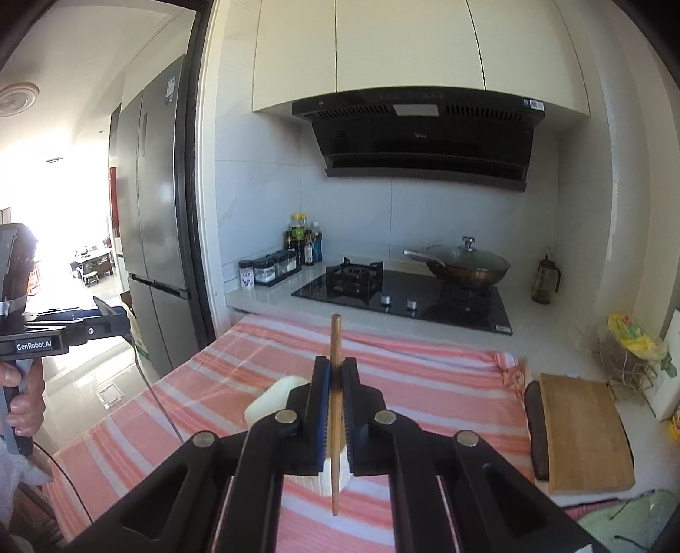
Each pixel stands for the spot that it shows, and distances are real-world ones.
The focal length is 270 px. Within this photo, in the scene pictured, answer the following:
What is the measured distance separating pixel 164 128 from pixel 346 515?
1.328 m

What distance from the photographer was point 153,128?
0.837m

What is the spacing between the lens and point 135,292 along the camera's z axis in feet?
4.256

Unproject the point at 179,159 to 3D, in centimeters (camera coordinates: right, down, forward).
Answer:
(-56.2, -42.7, 76.0)

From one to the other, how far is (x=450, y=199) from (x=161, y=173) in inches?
48.56

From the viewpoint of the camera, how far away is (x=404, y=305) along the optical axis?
0.848 m

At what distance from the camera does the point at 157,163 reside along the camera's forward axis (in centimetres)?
87.0

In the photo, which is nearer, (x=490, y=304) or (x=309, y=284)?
(x=490, y=304)

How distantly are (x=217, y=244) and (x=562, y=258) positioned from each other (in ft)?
4.309

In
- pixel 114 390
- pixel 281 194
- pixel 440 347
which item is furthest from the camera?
pixel 114 390

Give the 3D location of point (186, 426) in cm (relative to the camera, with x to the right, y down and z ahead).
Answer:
(-31.1, 29.9, 41.3)

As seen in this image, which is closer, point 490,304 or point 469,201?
point 490,304

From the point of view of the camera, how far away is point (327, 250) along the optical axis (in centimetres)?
137.1

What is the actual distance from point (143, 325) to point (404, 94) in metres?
1.866

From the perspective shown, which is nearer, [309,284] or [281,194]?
[309,284]

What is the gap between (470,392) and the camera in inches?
20.52

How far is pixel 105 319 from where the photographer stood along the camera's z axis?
14.8 centimetres

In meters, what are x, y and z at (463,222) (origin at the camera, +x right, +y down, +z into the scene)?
(0.539, -0.239, 1.062)

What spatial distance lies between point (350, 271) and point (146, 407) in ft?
2.734

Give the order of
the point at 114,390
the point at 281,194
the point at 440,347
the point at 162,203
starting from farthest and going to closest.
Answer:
the point at 114,390 > the point at 281,194 > the point at 162,203 > the point at 440,347

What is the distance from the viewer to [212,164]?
2.603ft

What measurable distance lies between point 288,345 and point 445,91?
0.907 meters

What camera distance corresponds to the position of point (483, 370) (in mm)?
580
